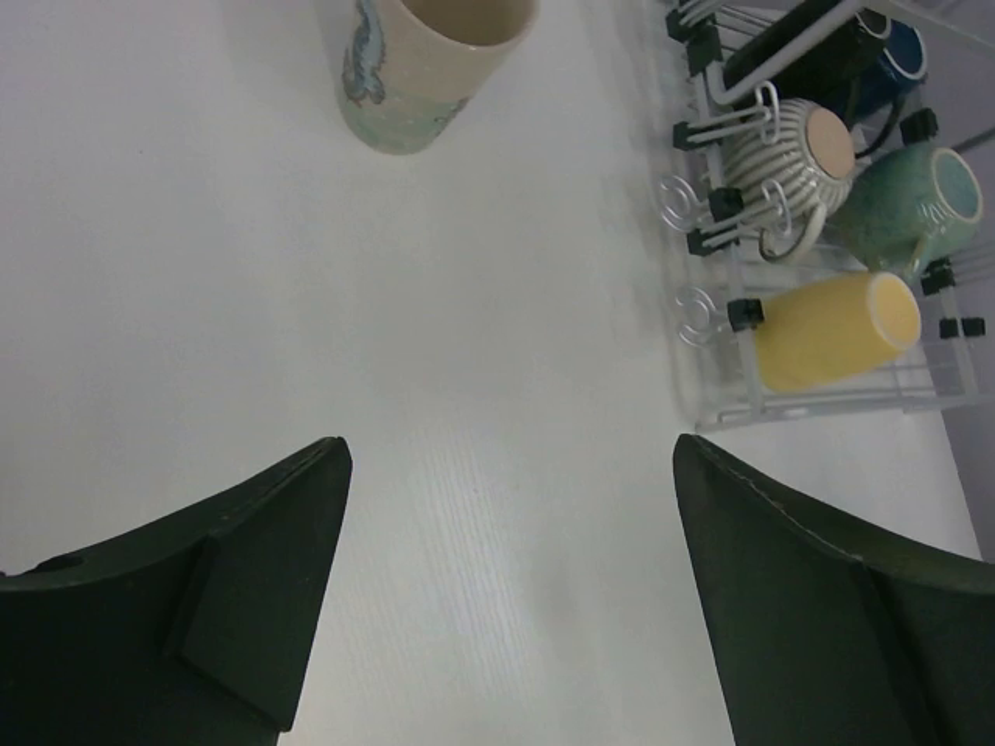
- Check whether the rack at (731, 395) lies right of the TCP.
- yep
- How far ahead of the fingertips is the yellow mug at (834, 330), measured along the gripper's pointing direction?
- approximately 8.6 inches
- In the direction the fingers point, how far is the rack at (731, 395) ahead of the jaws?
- approximately 9.9 inches
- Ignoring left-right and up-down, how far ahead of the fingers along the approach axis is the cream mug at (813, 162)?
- approximately 13.2 inches
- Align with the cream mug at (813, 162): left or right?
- right
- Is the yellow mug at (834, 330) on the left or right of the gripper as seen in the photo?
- right
